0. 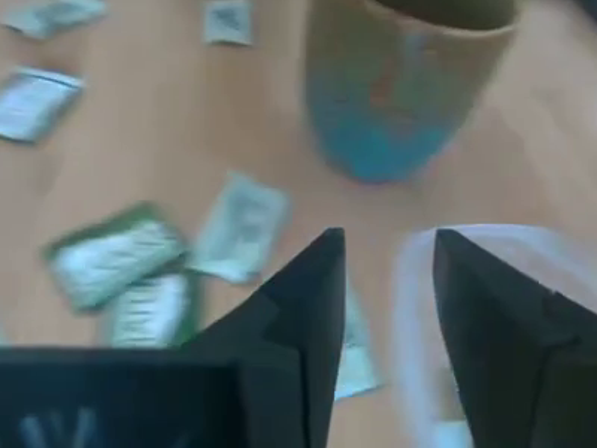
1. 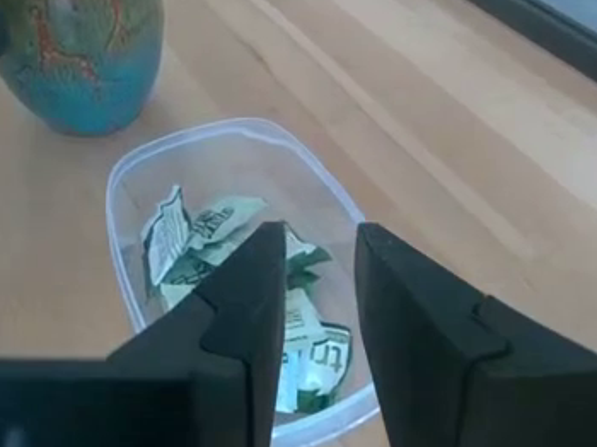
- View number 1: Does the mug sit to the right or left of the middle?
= left
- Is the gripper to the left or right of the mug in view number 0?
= left
